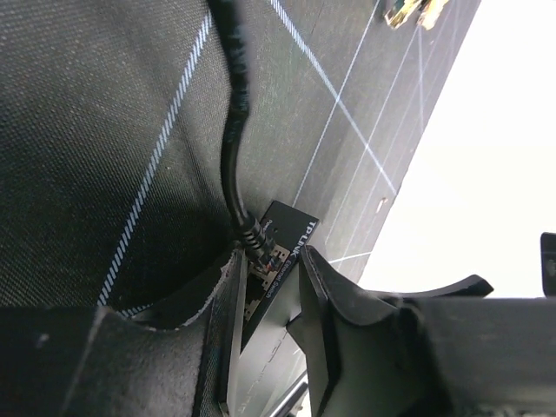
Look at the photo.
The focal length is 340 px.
<question>how much behind the point at (290, 354) is the point at (483, 54)
Give it in centimeters. No need to be exact.</question>
<answer>About 39 cm</answer>
<question>What is the distance between the camera and the point at (289, 299) (centimeters)? No need to be exact.</question>
<answer>About 16 cm</answer>
<question>How far off is the point at (63, 261) from whoever took this picture (centimeters)? No need to be exact.</question>
<answer>About 8 cm</answer>
<question>Between the point at (180, 12) and the point at (431, 172), which is at greater depth?</question>
<answer>The point at (431, 172)</answer>
<question>Say the depth of the point at (377, 282). Give it in centimeters. No need to be exact.</question>
<answer>About 66 cm</answer>
<question>The point at (431, 172) is how far from the point at (289, 299) (centimeters)? No need to be exact.</question>
<answer>About 55 cm</answer>
<question>Estimate how far the point at (483, 54) lies from the point at (290, 354) in the physical scene. Give it in centimeters. No need to be exact.</question>
<answer>About 65 cm</answer>
